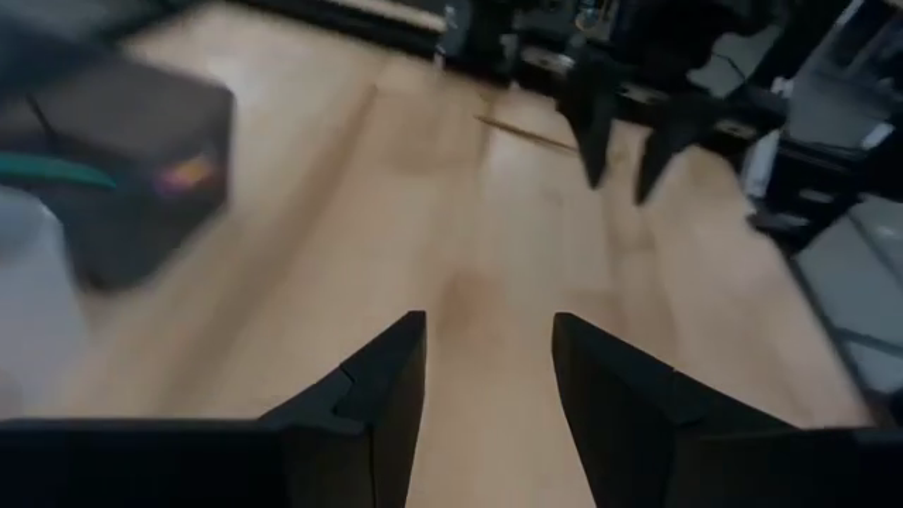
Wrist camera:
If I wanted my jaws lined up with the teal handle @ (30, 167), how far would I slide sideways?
Left by 29.0 cm
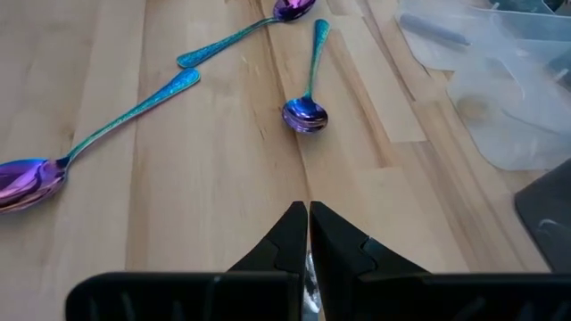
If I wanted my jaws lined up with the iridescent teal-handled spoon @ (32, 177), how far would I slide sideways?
Left by 17.9 cm
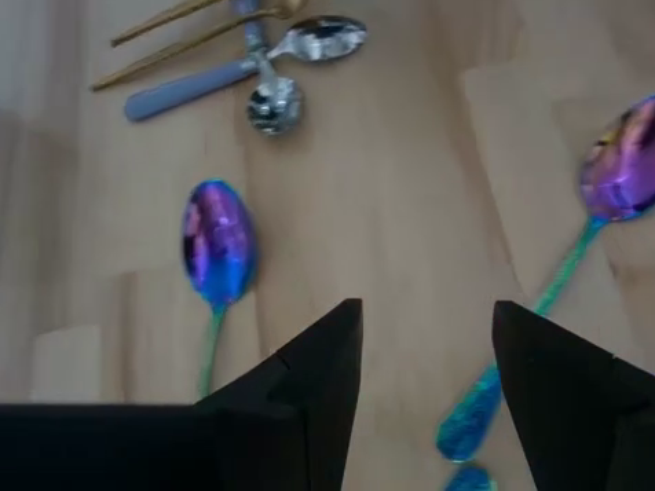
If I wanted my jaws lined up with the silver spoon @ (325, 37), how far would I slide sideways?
Left by 5.5 cm
